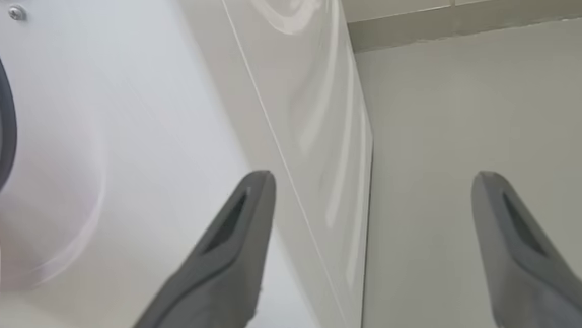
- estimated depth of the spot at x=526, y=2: 38.6in
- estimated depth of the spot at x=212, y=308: 3.1in
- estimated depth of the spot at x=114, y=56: 10.9in
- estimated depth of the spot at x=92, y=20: 10.4in
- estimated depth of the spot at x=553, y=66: 34.1in
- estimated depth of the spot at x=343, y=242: 20.8in
